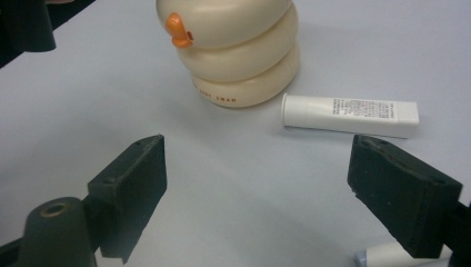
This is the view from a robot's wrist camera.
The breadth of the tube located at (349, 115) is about 2.3 cm.
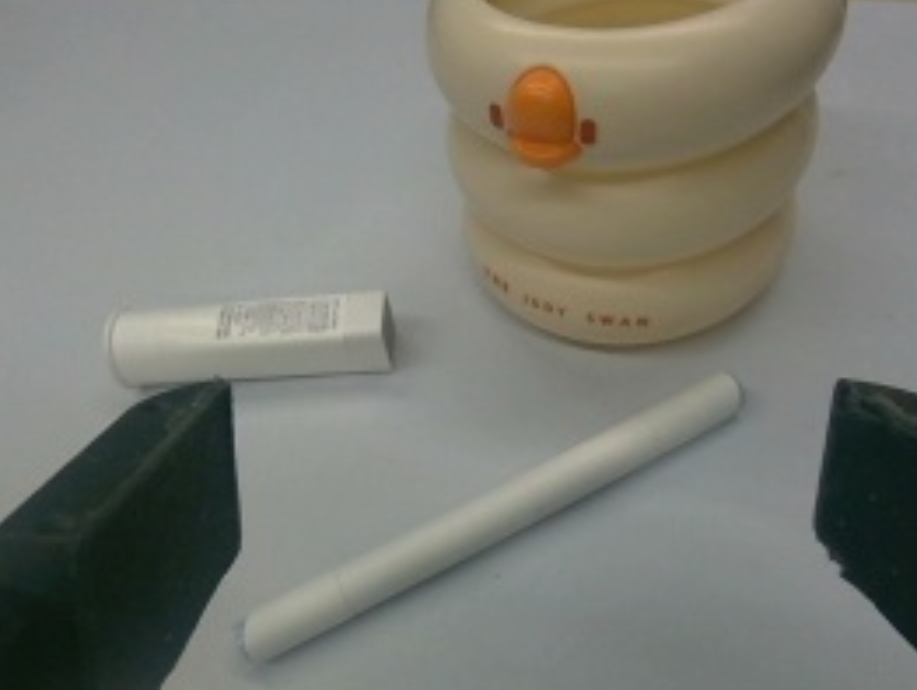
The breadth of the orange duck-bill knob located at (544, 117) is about 1.7 cm.
